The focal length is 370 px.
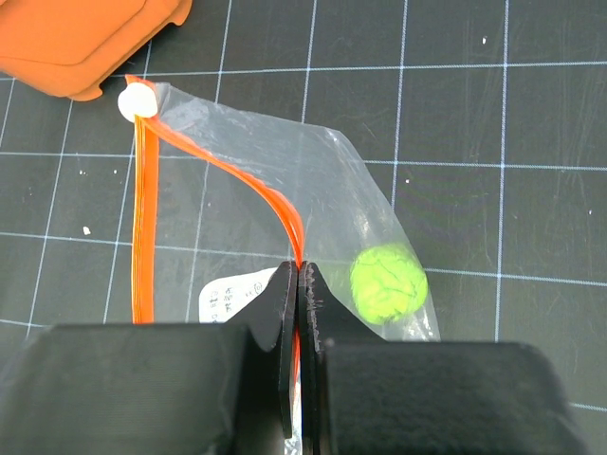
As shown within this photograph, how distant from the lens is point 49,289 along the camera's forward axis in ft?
1.481

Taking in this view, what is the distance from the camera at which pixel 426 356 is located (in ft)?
0.109

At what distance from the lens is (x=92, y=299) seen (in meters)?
0.438

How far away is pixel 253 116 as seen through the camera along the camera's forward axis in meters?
0.429

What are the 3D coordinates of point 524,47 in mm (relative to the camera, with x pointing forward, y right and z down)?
(380, 228, -185)

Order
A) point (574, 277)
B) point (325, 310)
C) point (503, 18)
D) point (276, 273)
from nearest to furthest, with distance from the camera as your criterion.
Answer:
point (325, 310) < point (276, 273) < point (574, 277) < point (503, 18)

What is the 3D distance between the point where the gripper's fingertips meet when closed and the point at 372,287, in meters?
0.229

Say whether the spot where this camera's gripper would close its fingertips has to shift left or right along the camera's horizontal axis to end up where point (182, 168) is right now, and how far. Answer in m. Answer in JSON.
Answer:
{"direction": "left", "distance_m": 0.141}

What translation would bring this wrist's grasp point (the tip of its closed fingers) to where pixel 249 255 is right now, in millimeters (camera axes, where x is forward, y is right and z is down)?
(255, -57, 13)

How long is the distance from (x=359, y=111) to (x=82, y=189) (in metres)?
0.354

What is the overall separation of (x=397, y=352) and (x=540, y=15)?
48.0 centimetres

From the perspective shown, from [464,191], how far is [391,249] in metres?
0.094

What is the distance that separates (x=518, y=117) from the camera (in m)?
0.372

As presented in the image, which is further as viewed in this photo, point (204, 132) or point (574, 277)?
point (204, 132)

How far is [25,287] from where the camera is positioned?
459 millimetres

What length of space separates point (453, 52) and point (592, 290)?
0.894 feet

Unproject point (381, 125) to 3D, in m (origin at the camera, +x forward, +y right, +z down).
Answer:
(0.399, 0.083, -0.109)

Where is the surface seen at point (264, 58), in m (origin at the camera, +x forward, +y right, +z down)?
(0.439, -0.048, -0.200)

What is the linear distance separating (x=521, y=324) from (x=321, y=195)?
229mm

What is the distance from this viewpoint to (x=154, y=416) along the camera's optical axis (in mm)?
30

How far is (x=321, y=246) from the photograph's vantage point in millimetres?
387

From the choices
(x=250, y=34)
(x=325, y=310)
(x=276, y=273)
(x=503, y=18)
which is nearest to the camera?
(x=325, y=310)

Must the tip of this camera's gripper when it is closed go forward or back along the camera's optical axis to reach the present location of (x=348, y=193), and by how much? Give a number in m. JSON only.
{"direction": "forward", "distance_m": 0.242}

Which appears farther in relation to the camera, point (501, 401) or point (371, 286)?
point (371, 286)

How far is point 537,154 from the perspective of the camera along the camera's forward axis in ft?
1.191

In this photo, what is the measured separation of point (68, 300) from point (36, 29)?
294mm

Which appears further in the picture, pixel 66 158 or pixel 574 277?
pixel 66 158
